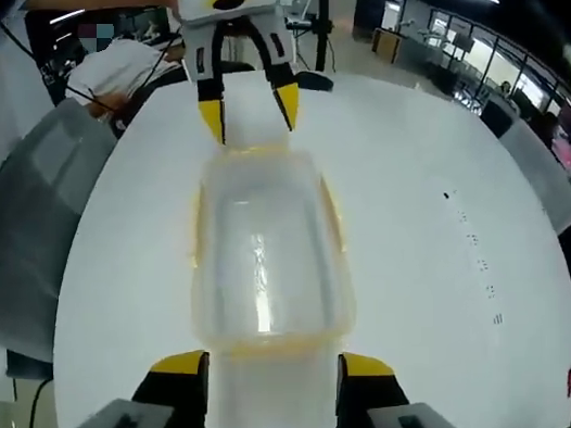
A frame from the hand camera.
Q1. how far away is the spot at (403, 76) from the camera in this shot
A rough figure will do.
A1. about 304 cm

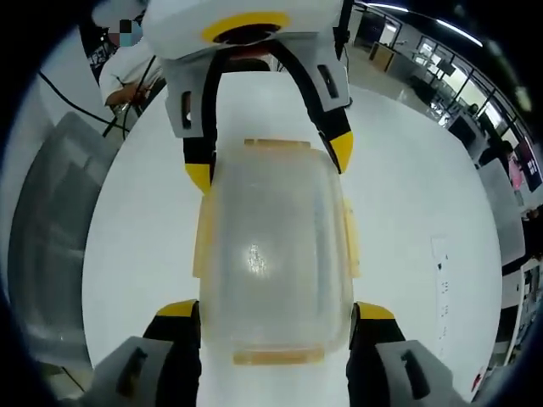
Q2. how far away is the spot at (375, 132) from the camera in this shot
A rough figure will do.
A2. about 29 cm

